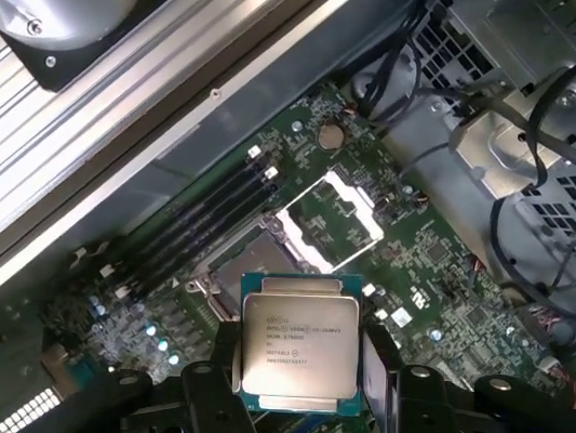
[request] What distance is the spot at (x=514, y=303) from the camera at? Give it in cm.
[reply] 34.6 centimeters.
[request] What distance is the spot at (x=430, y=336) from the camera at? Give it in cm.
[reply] 33.5 centimeters.
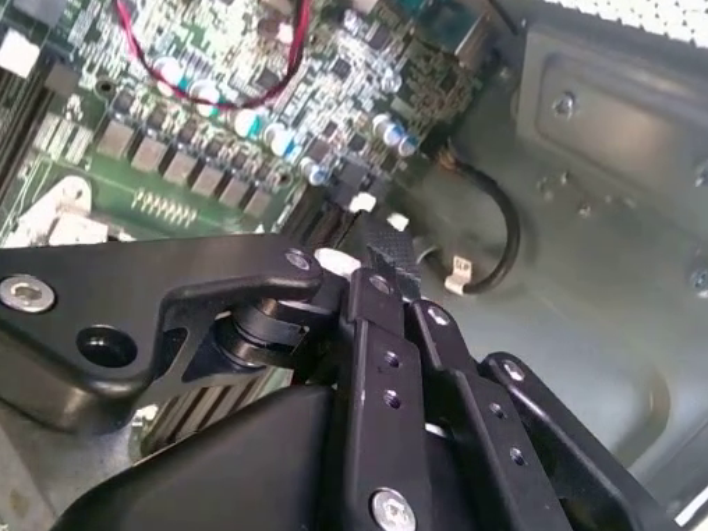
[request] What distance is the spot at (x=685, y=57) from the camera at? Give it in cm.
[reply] 12.1 centimeters.
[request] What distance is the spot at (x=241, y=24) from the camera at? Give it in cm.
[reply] 16.3 centimeters.
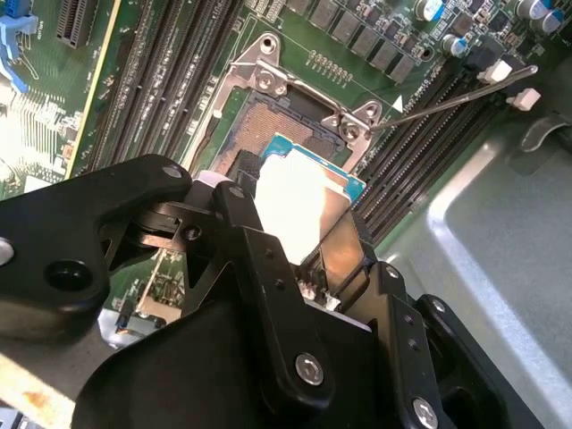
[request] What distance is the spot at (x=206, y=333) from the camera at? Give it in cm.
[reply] 6.7 centimeters.
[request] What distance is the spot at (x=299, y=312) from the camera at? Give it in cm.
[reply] 7.5 centimeters.
